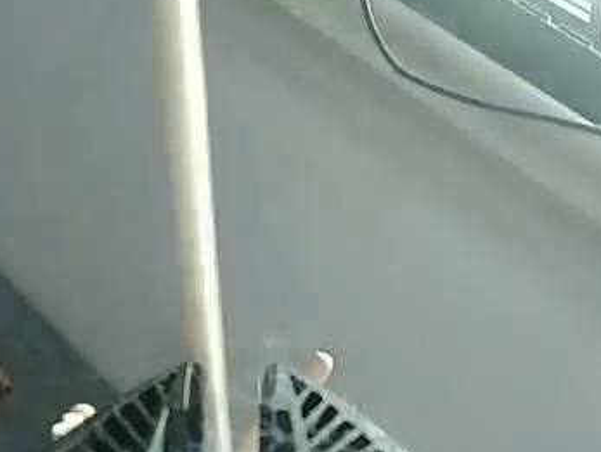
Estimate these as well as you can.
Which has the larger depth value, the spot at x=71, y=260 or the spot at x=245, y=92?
the spot at x=71, y=260
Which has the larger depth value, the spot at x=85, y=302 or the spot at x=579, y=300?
the spot at x=85, y=302
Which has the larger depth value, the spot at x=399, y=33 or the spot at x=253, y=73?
the spot at x=253, y=73
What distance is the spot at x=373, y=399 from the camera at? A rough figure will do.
about 15 inches
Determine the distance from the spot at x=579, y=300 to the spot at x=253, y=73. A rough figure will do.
about 8 inches
